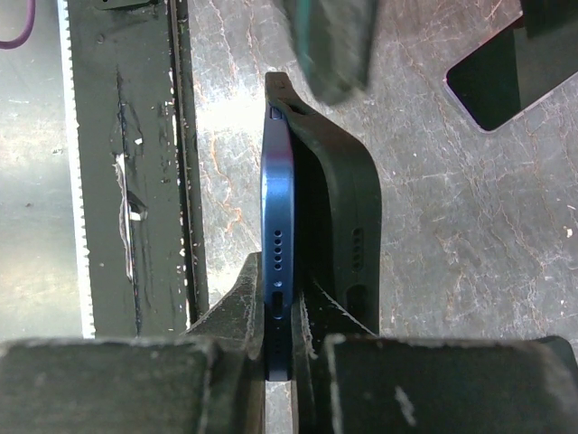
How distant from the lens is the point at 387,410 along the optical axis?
0.031 metres

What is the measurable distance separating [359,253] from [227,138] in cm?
33.5

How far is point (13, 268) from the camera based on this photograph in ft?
1.452

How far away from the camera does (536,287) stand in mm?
363

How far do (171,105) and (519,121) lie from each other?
0.343 m

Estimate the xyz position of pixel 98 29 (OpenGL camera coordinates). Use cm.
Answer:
(-20.6, 20.3, -41.6)

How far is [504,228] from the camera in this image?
1.199 ft

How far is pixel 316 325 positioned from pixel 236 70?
1.205ft

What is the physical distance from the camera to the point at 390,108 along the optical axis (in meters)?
0.377

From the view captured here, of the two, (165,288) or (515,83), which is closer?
(515,83)

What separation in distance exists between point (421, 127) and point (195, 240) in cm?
25.6

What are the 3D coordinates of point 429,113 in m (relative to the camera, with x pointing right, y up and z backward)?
(0.134, 0.099, -0.372)

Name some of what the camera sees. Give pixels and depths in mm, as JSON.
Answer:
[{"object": "blue phone", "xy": [278, 218], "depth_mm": 87}, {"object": "black phone case", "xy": [346, 203], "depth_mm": 88}]

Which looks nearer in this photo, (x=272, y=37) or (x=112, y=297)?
(x=272, y=37)

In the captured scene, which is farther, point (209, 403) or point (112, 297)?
point (112, 297)

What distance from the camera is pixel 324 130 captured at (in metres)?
0.103

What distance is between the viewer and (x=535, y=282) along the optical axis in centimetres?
36.3

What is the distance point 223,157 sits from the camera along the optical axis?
0.405 m
